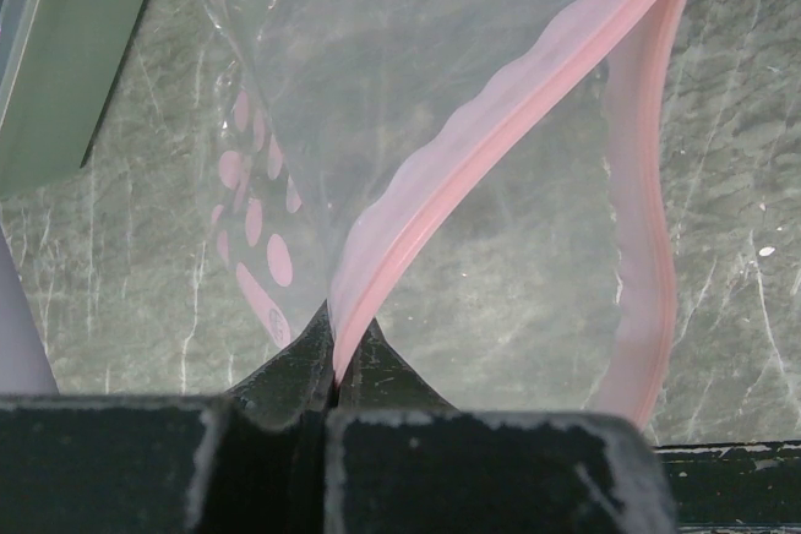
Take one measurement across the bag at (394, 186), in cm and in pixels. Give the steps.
Actual size ≈ 30.4 cm
Endpoints: (224, 186), (659, 186)
Apparent size = 659 − 224 = 435 px
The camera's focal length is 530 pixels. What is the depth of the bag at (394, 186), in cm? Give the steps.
Distance from the camera = focal length × actual size / apparent size = 530 × 30.4 / 435 = 37.0 cm
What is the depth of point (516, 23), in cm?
33.2
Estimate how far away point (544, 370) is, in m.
0.382
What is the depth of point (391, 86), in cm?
36.0
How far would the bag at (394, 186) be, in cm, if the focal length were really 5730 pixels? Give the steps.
Distance from the camera = focal length × actual size / apparent size = 5730 × 30.4 / 435 = 400.4 cm
